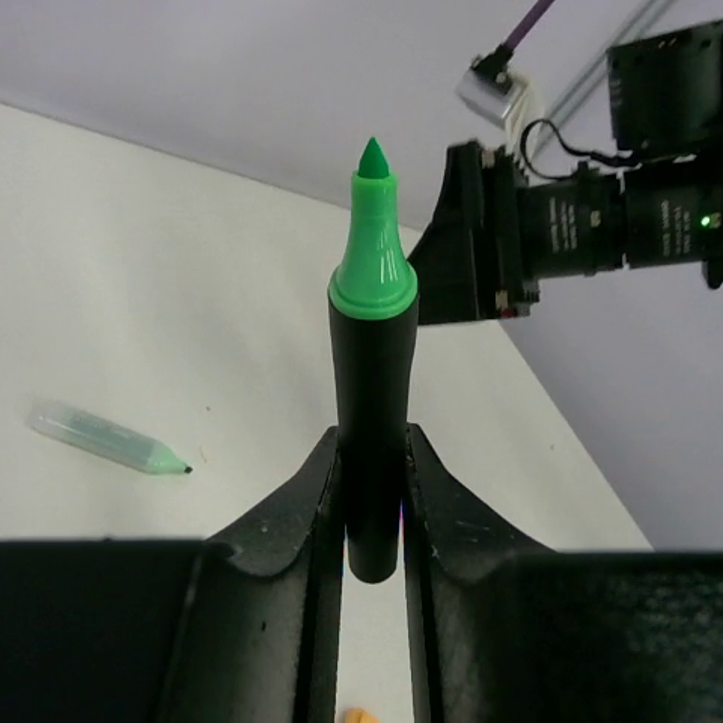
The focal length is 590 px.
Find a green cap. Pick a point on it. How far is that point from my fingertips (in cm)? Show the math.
Where the fingertips would meet: pixel (371, 438), depth ≈ 14.9 cm
Green cap: pixel (374, 279), depth ≈ 10.0 cm
Forward = object depth − fingertip depth = 10.0 − 14.9 = -4.9 cm
Right of the fingertips ≈ 0.1 cm
Down from the fingertips ≈ -3.3 cm
Total distance = √(forward² + right² + down²) = √((-4.9)² + 0.1² + (-3.3)²) = 5.9 cm
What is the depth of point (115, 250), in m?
0.52
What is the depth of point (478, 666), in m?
0.05
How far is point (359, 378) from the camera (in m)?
0.11
